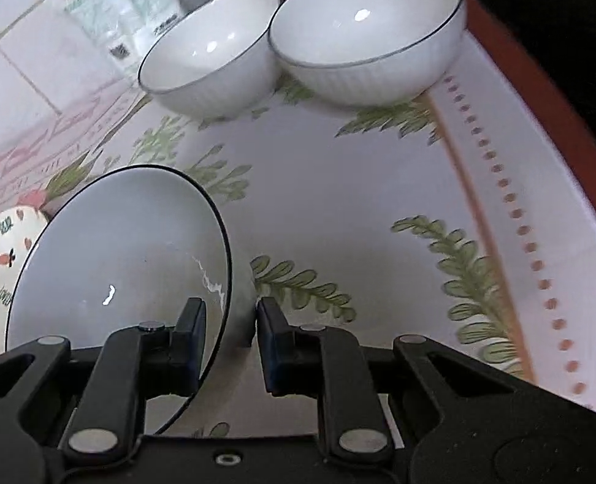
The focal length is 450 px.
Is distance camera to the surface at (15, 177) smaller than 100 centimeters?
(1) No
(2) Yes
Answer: (2)
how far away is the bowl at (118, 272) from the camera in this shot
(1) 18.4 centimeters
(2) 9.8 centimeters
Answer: (1)
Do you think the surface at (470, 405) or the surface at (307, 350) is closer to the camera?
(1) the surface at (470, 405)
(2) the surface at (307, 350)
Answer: (1)
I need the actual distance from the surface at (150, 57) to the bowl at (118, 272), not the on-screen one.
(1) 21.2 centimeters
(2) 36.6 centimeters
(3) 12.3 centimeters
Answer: (1)
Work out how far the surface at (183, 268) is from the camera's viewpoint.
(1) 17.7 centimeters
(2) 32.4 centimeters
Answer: (1)
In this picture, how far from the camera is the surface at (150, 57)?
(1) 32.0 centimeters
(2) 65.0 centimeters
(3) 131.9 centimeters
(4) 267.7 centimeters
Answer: (1)
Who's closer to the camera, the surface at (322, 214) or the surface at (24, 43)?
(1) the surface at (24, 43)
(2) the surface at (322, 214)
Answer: (2)
